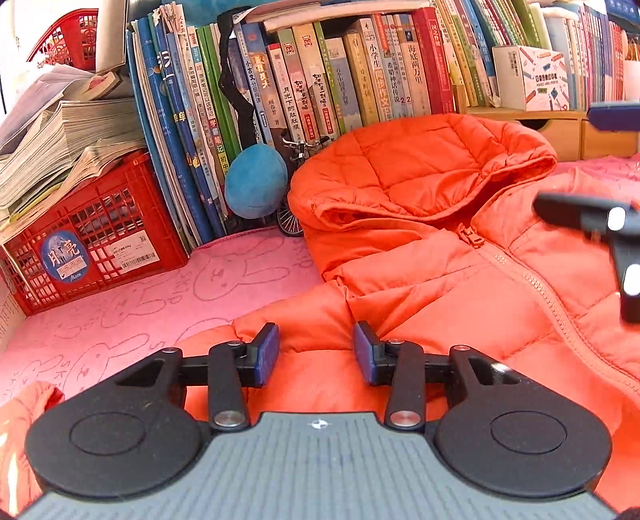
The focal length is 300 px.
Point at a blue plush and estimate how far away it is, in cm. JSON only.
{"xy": [256, 176], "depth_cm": 28.2}
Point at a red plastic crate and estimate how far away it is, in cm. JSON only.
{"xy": [99, 241], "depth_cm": 29.1}
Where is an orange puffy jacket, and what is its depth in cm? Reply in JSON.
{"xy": [461, 297], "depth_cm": 14.3}
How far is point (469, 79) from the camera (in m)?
0.332
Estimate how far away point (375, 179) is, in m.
0.273
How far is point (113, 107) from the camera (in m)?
0.251
